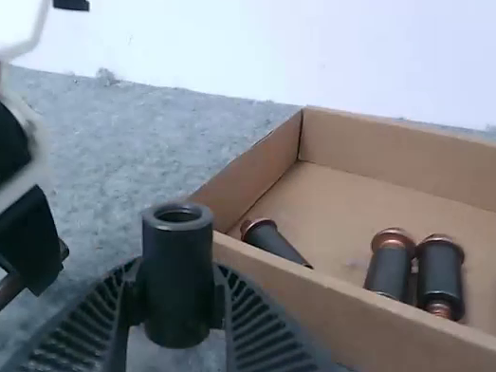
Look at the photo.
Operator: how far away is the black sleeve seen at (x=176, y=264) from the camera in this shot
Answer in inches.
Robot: 4.2 in.
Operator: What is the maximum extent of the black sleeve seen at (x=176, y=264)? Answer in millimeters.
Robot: 39 mm.
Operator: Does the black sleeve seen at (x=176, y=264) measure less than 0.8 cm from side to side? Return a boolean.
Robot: False
